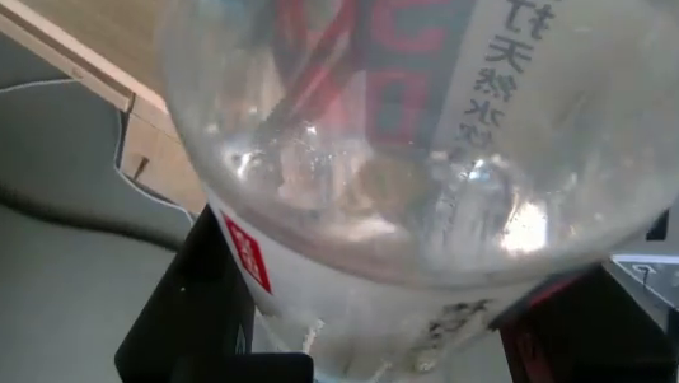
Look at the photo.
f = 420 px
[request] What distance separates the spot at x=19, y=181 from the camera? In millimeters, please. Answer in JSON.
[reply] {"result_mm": 869}
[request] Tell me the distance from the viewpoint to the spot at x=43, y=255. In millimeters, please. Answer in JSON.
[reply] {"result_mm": 885}
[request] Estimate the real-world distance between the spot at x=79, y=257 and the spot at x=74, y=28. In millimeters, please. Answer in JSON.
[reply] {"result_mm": 767}
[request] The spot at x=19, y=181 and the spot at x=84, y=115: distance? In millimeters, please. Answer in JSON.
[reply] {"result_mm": 197}
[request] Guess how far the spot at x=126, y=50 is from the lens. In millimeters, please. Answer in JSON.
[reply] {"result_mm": 333}
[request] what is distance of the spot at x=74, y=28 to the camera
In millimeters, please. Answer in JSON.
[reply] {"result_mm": 315}
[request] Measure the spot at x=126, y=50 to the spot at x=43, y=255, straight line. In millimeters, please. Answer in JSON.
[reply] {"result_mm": 768}
